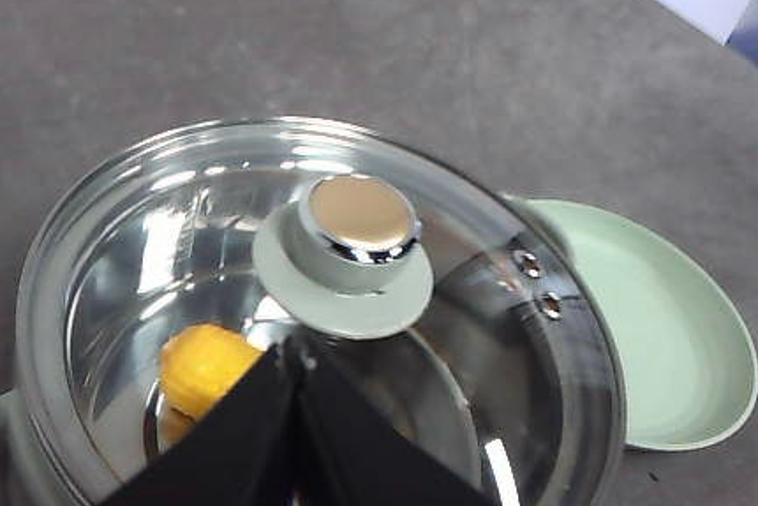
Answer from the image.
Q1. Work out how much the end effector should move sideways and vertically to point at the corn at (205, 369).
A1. 0.038 meters to the left, 0.119 meters down

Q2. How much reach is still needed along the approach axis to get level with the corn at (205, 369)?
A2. ~0.186 meters

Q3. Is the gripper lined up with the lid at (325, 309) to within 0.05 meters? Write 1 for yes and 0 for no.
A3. 0

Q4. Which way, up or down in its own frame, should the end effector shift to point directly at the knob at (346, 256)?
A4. down

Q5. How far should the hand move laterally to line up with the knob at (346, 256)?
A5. 0.018 meters to the right

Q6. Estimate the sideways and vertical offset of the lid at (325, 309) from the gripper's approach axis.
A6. 0.011 meters to the right, 0.063 meters down

